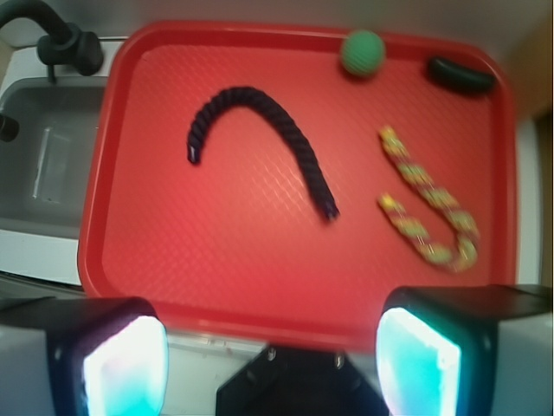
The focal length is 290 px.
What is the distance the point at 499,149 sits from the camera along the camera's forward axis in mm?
253

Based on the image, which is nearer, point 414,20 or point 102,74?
point 414,20

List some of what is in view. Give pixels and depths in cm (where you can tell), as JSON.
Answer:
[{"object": "red tray", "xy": [260, 303], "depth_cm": 26.3}, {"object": "multicolored rope", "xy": [441, 198]}]

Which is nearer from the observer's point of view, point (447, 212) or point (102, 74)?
point (447, 212)

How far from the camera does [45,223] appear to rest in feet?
0.956

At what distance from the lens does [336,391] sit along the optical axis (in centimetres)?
23.5

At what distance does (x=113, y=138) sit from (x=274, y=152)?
165 mm

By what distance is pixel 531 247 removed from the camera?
254mm

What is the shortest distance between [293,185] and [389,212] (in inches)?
3.59

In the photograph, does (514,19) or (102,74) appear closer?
(514,19)

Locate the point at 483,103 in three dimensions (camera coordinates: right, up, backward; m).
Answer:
(0.221, 0.109, -0.268)

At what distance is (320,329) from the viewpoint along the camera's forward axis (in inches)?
9.95

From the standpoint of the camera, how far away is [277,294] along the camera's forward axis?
262mm

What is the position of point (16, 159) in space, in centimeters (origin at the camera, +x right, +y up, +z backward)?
(-28.0, 6.0, -30.2)

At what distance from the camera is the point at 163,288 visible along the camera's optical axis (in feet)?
0.887

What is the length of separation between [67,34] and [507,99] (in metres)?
0.440

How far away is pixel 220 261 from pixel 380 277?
14.8 centimetres

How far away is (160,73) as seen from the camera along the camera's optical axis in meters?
0.296
